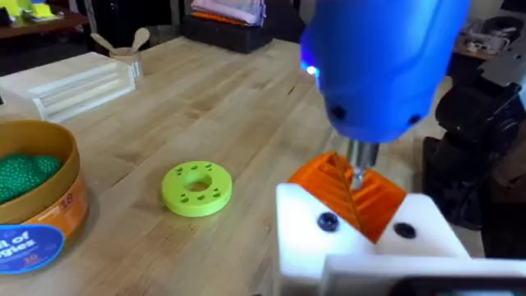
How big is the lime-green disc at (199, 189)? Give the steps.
Actual size ≈ 8.9 cm
Endpoints: (161, 189), (231, 189)
Size in pixels = 231 − 161 = 70 px
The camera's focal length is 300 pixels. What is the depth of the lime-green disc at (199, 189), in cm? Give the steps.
Distance = focal length × actual size ÷ size in pixels = 300 × 8.9 ÷ 70 = 38.1 cm
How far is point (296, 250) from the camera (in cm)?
10.7
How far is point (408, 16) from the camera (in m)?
0.082
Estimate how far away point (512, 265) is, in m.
0.090
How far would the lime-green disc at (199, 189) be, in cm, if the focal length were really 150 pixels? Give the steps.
Distance = focal length × actual size ÷ size in pixels = 150 × 8.9 ÷ 70 = 19.1 cm
